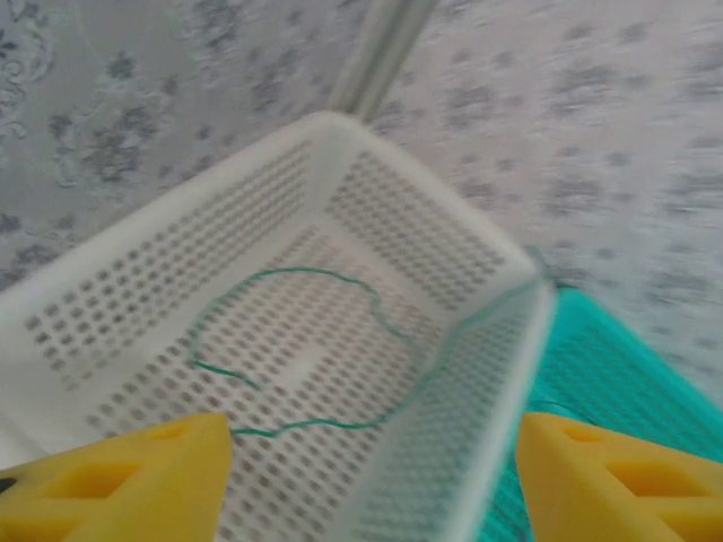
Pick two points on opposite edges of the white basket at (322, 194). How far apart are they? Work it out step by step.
Real span ≈ 29.1 cm
Opposite edges: (67, 255), (520, 410)
Apparent span = sqrt((520 - 67)^2 + (410 - 255)^2) = 479 px
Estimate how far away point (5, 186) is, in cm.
17.9
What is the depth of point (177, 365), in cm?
32.5
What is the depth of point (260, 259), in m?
0.398
